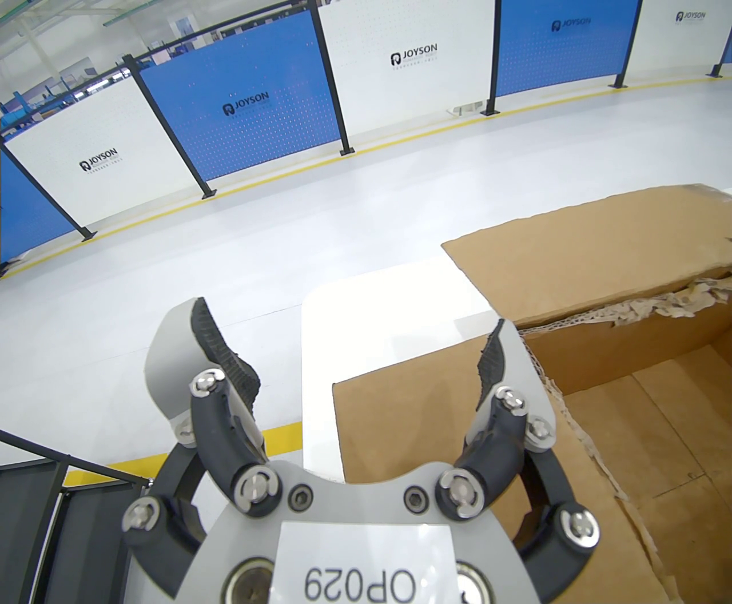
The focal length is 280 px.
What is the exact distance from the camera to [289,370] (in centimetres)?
116.5

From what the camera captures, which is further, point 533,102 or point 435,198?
point 533,102

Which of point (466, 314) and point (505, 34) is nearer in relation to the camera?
point (466, 314)

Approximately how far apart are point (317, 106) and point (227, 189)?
109.1 cm

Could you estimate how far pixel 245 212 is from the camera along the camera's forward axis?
213.4cm

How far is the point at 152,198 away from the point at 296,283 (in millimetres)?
2069

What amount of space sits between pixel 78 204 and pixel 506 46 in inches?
160.03

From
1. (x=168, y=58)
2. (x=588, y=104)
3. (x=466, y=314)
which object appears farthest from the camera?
(x=588, y=104)

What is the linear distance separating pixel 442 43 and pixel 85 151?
10.109ft

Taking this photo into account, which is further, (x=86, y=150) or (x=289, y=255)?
(x=86, y=150)

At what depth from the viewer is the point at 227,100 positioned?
6.896 ft

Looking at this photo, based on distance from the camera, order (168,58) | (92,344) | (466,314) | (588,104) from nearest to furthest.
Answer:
(466,314) → (92,344) → (168,58) → (588,104)

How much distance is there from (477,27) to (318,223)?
210.8cm

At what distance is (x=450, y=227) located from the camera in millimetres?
1519

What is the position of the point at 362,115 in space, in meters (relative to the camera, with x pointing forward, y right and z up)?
(2.356, 0.062, 1.686)

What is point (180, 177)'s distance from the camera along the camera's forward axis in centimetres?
241.1

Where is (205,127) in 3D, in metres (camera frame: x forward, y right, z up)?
(2.193, -1.243, 1.495)

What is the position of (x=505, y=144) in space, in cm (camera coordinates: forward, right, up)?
(205.4, 116.5, 126.5)

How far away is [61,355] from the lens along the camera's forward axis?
1.535 m

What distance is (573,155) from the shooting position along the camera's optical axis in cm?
178.5

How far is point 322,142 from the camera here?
2.433m

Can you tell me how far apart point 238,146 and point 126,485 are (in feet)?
8.186

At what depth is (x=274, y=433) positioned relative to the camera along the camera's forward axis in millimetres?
1023
